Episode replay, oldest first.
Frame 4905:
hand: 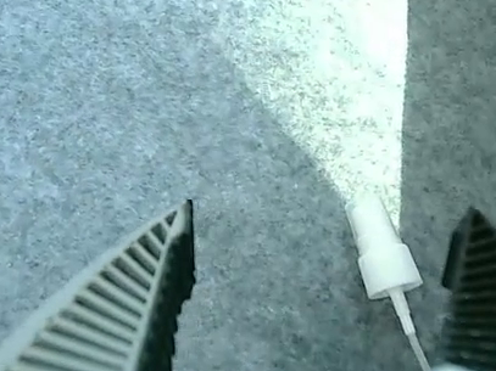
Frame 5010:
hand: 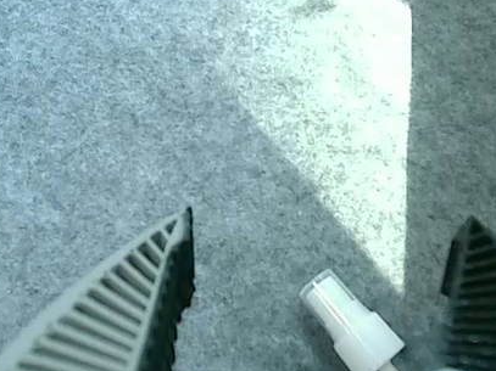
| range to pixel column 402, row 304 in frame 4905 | 8.3in. |
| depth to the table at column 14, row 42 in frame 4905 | 9.5in. |
